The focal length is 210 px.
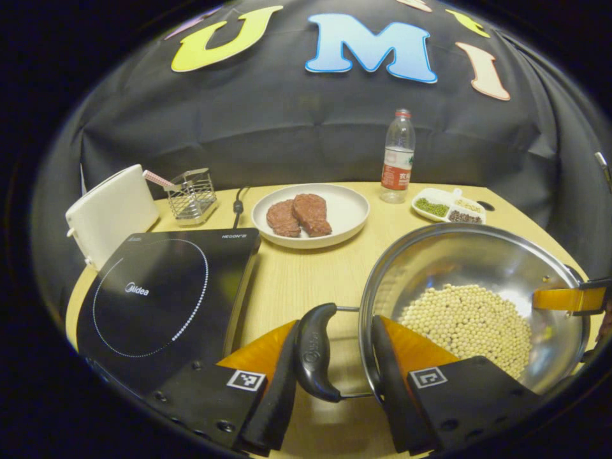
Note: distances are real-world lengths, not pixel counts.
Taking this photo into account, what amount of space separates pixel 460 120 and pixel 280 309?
0.672 meters

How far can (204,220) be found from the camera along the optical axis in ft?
1.333

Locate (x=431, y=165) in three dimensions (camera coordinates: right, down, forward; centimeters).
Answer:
(35.4, -21.4, 47.6)

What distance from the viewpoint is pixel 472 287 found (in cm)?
18.7

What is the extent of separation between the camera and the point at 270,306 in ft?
0.736

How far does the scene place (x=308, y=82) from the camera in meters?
0.384

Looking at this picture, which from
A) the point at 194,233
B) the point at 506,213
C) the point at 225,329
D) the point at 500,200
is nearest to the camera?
the point at 225,329

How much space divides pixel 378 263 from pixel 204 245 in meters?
0.212

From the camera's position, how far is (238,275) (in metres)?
0.199

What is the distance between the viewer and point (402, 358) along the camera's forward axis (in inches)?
2.99

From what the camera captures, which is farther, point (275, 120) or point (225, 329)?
point (275, 120)

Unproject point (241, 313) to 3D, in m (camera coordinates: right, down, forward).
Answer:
(-0.079, 0.112, 0.216)

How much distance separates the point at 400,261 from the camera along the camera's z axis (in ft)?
0.599

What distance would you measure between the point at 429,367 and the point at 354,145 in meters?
0.538

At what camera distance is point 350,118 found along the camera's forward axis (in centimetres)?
43.8

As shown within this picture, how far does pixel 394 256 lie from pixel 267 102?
50.0 centimetres

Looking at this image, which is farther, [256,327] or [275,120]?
[275,120]

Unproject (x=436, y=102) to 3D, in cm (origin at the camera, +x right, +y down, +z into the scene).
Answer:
(33.2, -39.5, 35.9)

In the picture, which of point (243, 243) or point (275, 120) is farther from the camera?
point (275, 120)

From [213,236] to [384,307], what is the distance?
9.13 inches

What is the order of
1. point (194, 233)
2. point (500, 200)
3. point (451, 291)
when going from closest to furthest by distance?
point (451, 291) → point (194, 233) → point (500, 200)

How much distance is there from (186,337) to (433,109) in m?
0.687

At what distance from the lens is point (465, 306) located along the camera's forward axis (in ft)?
0.549
